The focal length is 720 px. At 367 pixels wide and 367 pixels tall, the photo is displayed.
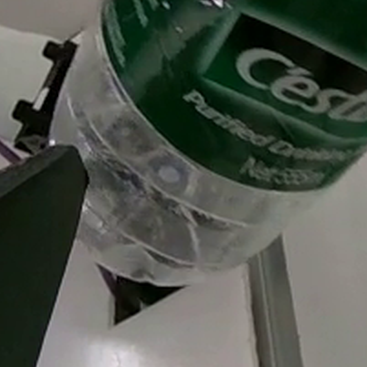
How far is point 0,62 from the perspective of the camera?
0.498 meters

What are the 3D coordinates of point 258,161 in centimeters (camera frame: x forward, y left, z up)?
(13.9, -1.5, 0.4)

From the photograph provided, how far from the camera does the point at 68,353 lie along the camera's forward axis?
0.597 m

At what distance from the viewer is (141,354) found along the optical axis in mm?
534

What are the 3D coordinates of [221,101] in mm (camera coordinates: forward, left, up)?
(131, -7, 15)

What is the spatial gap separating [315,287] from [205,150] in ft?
1.095

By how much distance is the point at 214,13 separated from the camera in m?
0.121

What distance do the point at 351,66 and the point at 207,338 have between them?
0.399 meters

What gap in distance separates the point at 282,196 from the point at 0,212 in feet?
0.178

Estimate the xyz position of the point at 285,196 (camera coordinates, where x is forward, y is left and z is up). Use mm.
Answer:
(146, -21, -3)

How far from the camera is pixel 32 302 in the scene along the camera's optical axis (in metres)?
0.135

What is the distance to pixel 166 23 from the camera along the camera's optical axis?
0.130 meters

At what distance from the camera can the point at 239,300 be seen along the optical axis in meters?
0.494

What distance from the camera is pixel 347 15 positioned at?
0.110 m

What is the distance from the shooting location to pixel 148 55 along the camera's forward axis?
0.137 m
